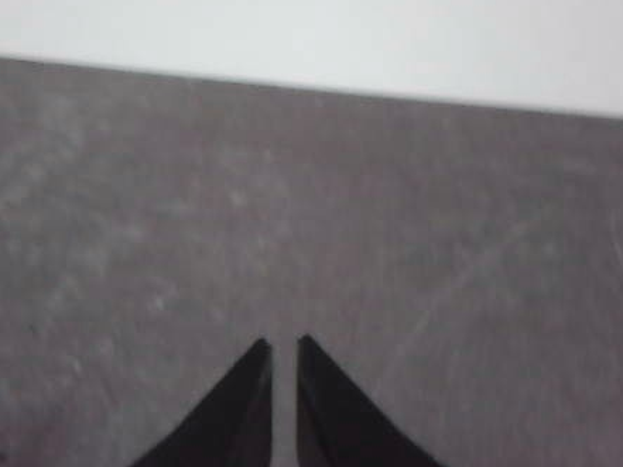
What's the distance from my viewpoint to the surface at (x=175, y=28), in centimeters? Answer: ~68.7 centimeters.
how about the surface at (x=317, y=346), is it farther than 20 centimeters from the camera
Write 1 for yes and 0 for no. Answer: 0
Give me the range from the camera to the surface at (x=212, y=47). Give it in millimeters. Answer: ~697 millimeters.
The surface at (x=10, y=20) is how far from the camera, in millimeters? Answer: ~687 millimeters.
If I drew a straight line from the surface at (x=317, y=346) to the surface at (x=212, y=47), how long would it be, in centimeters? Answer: ~63.2 centimeters.
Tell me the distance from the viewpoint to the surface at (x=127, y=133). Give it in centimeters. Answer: ~56.5 centimeters.
